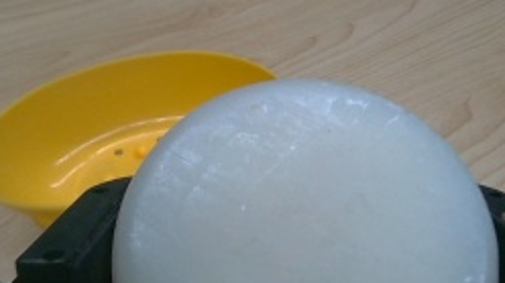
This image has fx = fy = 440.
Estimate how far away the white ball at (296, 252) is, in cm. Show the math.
Real size ≈ 6.4 cm
Edges: (115, 252), (495, 252)
Apparent size = 495 − 115 = 380 px
Depth = focal length × real size ÷ apparent size = 440 × 6.4 ÷ 380 = 7.4 cm
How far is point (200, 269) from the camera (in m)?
0.070
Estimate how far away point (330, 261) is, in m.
0.070
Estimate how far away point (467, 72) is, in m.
0.294
